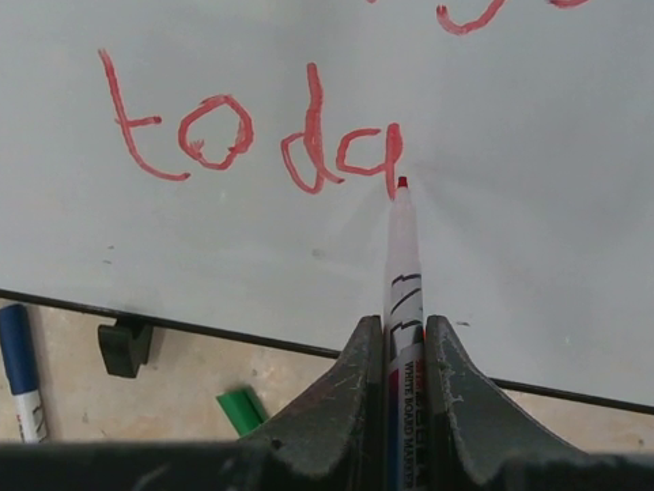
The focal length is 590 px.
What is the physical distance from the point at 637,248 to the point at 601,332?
0.049m

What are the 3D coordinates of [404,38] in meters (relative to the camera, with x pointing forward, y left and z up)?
(0.164, -0.022, 0.058)

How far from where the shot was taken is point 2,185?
0.785ft

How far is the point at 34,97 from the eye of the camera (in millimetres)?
207

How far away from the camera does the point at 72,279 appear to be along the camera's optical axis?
271mm

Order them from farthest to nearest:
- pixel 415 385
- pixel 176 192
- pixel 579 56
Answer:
pixel 176 192 → pixel 579 56 → pixel 415 385

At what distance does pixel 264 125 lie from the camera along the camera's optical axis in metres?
0.195

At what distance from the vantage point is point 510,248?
207mm

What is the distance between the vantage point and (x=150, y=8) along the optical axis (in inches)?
6.92

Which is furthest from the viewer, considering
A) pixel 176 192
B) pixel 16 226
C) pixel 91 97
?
pixel 16 226

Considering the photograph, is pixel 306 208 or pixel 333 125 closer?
pixel 333 125

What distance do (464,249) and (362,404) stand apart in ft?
0.445

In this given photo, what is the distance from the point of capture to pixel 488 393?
89 mm

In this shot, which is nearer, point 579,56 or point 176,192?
point 579,56

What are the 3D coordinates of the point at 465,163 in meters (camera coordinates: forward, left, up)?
(0.187, -0.045, 0.027)

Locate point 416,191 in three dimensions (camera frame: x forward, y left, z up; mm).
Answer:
(200, -31, 19)

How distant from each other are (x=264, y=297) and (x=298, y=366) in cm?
5.9

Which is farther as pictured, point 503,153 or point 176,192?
point 176,192

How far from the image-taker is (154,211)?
0.233 m

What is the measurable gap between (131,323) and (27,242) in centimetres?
5.5

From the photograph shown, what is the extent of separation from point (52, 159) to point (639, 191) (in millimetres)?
203

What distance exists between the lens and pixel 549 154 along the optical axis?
178mm

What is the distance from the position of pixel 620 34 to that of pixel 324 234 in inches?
4.77
